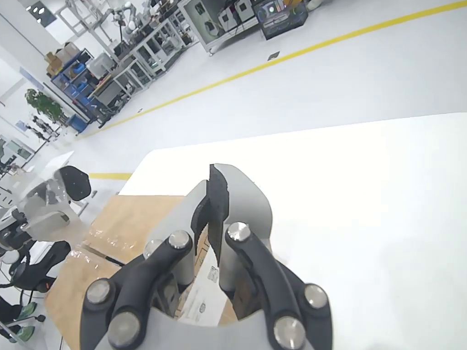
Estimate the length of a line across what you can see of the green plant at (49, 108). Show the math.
Actual span ≈ 108.5 cm
Endpoints: (26, 93), (65, 119)
Span in pixels = √((65 - 26)² + (119 - 93)²) = 47 px
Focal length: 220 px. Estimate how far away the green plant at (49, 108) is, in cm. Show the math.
Depth = focal length · actual span / span in pixels = 220 · 108.5 / 47 = 507.9 cm
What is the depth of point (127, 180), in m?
2.43
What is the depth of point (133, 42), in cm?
448.3
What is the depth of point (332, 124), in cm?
125.5
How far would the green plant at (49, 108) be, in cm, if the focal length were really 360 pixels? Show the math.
Depth = focal length · actual span / span in pixels = 360 · 108.5 / 47 = 831.1 cm
